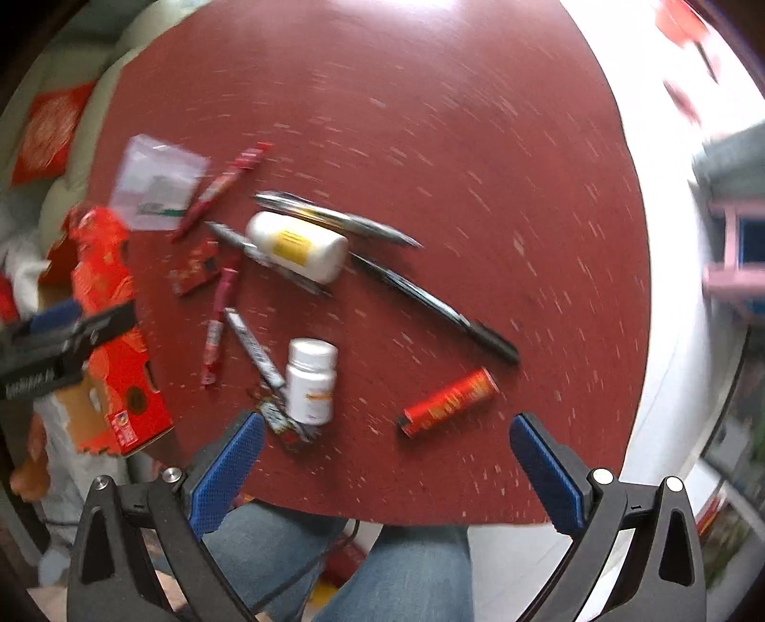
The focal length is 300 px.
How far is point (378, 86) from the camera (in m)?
0.18
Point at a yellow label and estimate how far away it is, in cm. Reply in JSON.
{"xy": [299, 246], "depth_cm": 18.5}
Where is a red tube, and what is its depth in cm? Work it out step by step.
Pixel: (449, 402)
Endpoints: (400, 428), (493, 378)
Span in the image = √((493 − 400)² + (428 − 378)²) = 106 px
Physical span ≈ 7.9 cm
Distance from the camera = focal length × physical span ÷ span in the image = 300 × 7.9 ÷ 106 = 22.4 cm
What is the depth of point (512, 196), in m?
0.18
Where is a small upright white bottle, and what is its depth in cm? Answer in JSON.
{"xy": [311, 380], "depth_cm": 20.8}
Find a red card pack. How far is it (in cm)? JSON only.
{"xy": [196, 267], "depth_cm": 24.8}
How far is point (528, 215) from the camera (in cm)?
18.1
